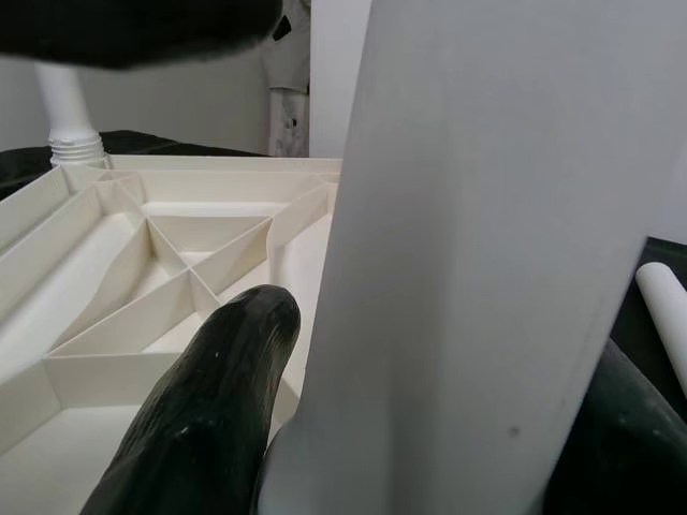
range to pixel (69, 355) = 19.8 cm
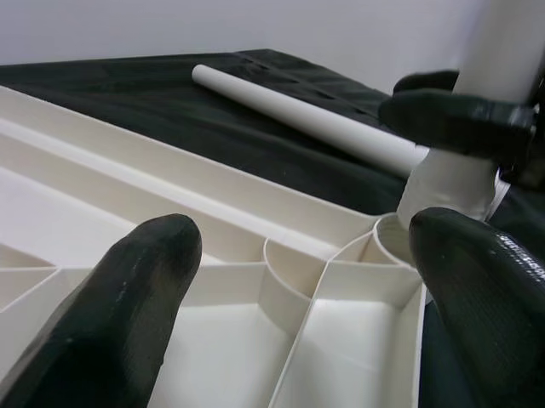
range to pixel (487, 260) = 7.0 cm
